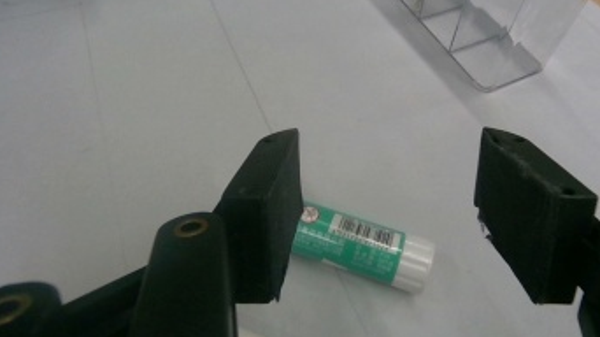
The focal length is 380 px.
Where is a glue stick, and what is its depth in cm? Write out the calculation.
Location: (385, 255)
Edges: (355, 273), (371, 222)
Span in the image = sqrt((371 - 355)**2 + (273 - 222)**2) = 53 px
True span ~ 2.4 cm
Distance from the camera = focal length * true span / span in the image = 380 * 2.4 / 53 = 17.2 cm
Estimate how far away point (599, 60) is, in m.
0.288
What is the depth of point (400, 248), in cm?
17.4
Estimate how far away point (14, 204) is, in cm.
20.0
